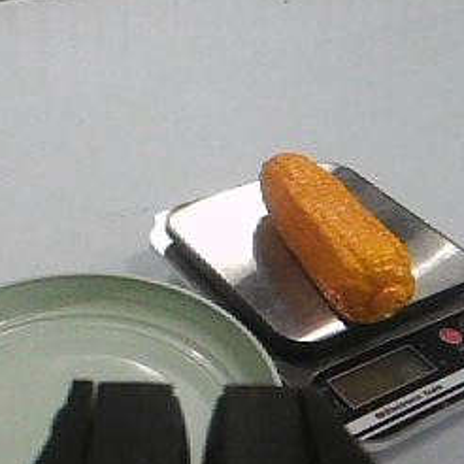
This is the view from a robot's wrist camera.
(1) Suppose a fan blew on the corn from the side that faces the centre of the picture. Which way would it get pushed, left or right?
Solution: right
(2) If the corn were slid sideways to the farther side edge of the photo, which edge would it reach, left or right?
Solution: left
